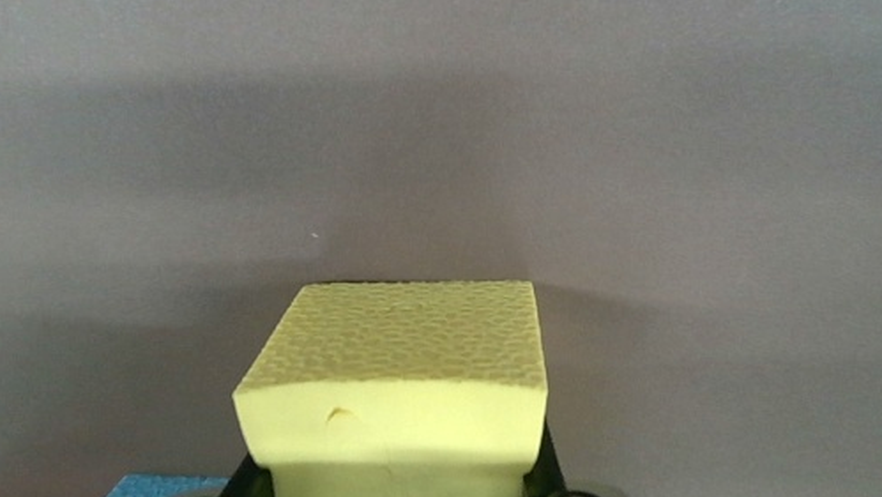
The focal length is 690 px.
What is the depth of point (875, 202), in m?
0.162
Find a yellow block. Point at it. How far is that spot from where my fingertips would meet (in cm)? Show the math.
Where the fingertips would meet: pixel (406, 446), depth ≈ 16.4 cm
Yellow block: pixel (389, 405), depth ≈ 12.5 cm
Forward = object depth − fingertip depth = 12.5 − 16.4 = -3.9 cm
Right of the fingertips ≈ -0.1 cm
Down from the fingertips ≈ -2.2 cm
Total distance = √(forward² + right² + down²) = √((-3.9)² + (-0.1)² + (-2.2)²) = 4.5 cm
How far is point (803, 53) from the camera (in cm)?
15.5
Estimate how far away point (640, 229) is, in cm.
17.0
